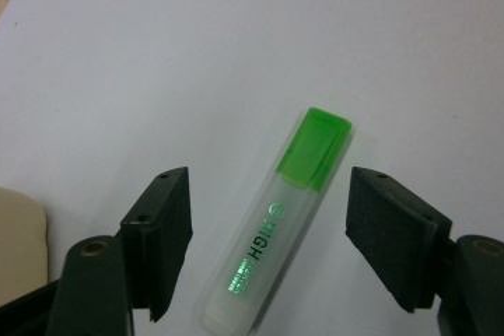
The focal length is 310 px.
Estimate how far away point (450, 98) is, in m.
0.157
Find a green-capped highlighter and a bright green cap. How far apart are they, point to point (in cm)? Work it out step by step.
Green-capped highlighter: pixel (283, 207), depth ≈ 14.6 cm
Bright green cap: pixel (307, 163), depth ≈ 14.9 cm
Gap across the image ≈ 2.5 cm
Depth gap = 14.9 - 14.6 = 0.3 cm
Total distance = √(gap across the image² + depth gap²) = √(2.5² + 0.3²) = 2.5 cm
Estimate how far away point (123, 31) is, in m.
0.228
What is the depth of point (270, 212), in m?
0.146
